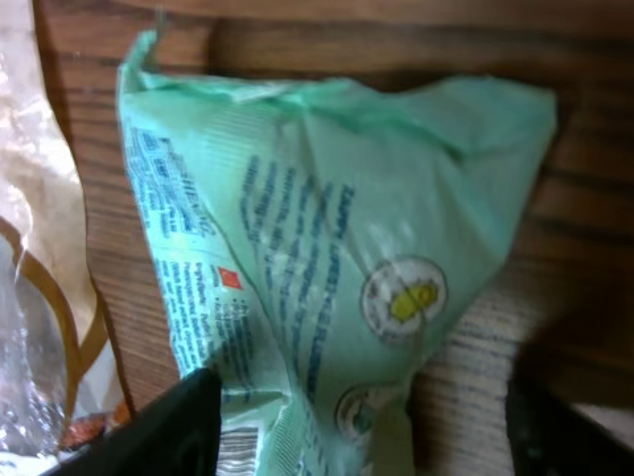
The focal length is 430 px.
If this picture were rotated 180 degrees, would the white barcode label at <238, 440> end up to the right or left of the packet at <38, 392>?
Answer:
left
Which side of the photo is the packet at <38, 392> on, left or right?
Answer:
left
